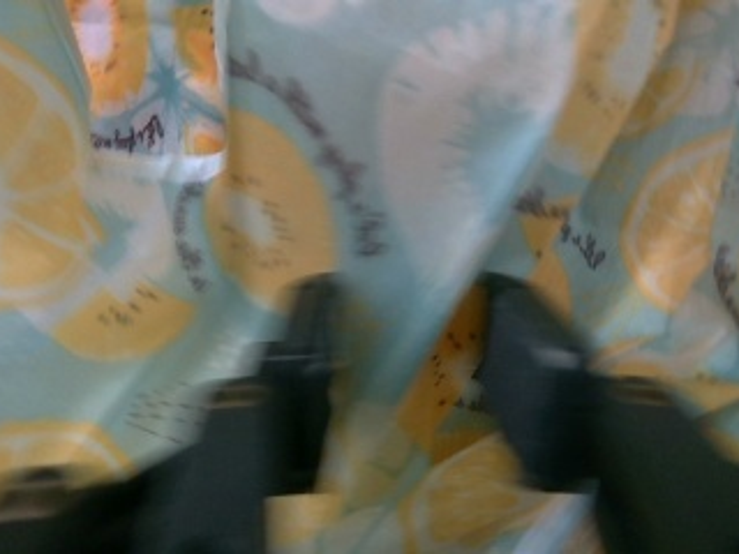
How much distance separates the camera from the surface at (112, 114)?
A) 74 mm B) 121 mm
B) 121 mm
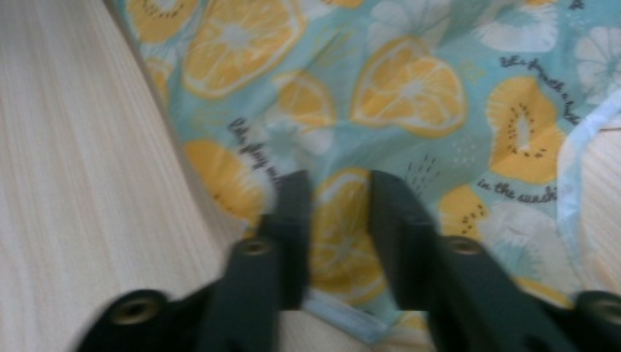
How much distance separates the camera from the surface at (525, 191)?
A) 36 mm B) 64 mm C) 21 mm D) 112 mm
D) 112 mm
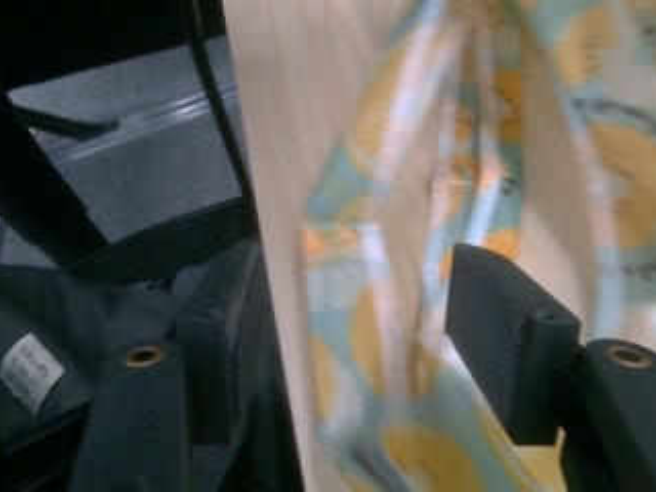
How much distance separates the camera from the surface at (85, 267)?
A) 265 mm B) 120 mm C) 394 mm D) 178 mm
C) 394 mm
